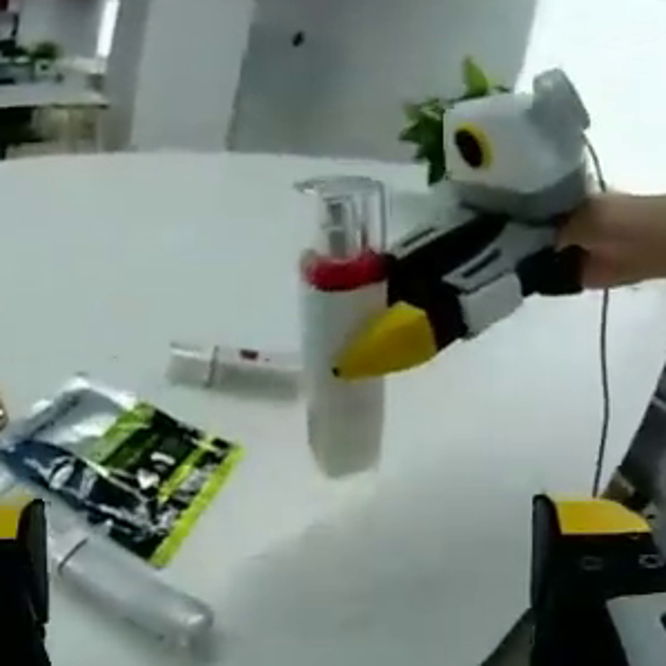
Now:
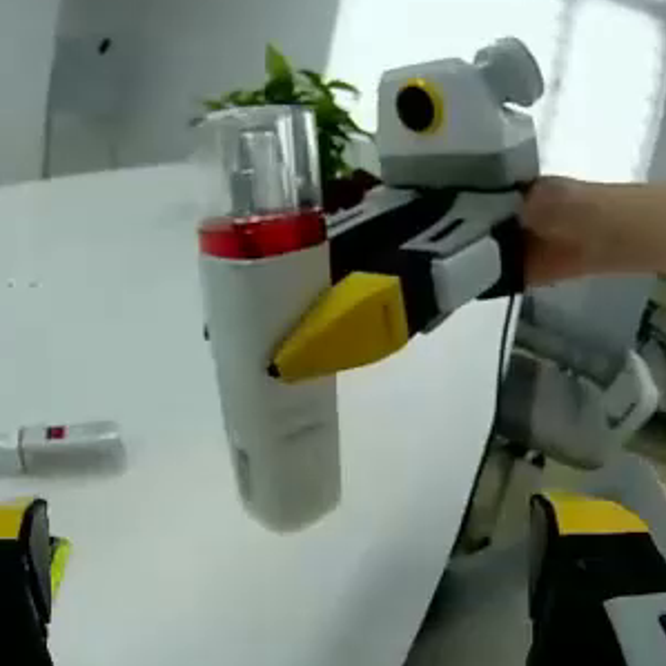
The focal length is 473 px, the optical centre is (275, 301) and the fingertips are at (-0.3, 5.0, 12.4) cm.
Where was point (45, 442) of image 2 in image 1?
[238, 361]
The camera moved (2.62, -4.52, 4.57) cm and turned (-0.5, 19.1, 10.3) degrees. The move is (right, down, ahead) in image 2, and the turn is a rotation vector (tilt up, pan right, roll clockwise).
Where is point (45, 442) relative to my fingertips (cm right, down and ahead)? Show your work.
In image 1: (238, 361)
Lens distortion: too large to triangulate
Estimated depth ≈ 31.7 cm
Right of the camera ≈ -17.4 cm
Down from the camera ≈ 10.7 cm
From the fingertips = (right, down, depth) − fingertips = (-17.4, 10.7, 31.7) − (-0.3, 5.0, 12.4) = (-17.1, 5.7, 19.3) cm
Between the fingers? no
